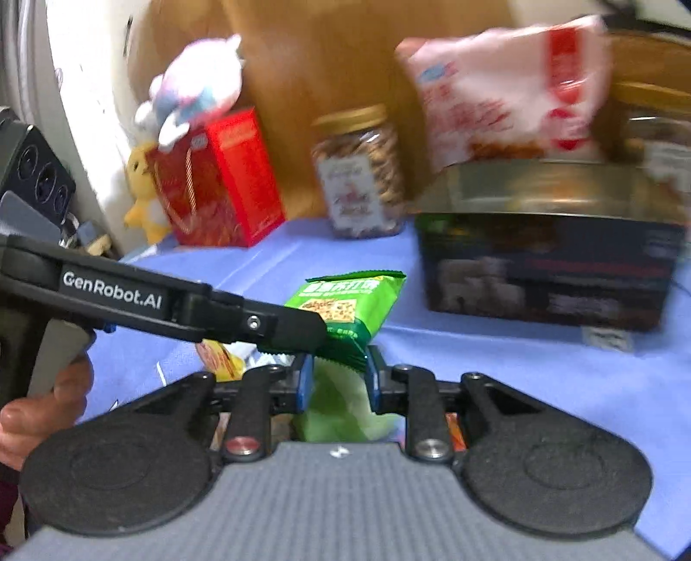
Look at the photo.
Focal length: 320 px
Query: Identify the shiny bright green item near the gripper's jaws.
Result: a small snack packet
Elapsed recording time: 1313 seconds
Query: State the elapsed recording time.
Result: 1313 seconds
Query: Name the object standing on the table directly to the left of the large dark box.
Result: a jar with a gold lid
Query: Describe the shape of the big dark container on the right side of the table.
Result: rectangular box
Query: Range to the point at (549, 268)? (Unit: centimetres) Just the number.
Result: 18.0
